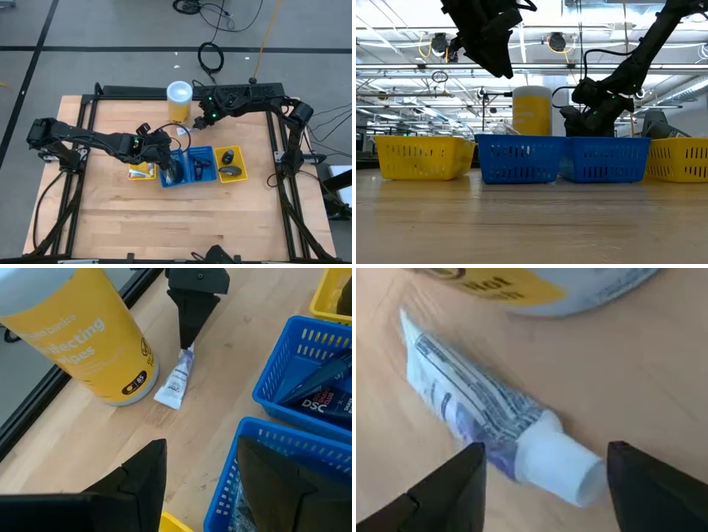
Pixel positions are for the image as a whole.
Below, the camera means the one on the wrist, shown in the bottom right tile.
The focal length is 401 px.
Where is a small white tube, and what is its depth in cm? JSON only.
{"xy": [486, 420], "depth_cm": 13.9}
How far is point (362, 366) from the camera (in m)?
0.207
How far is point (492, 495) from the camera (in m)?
0.150
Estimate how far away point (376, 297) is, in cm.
20.5
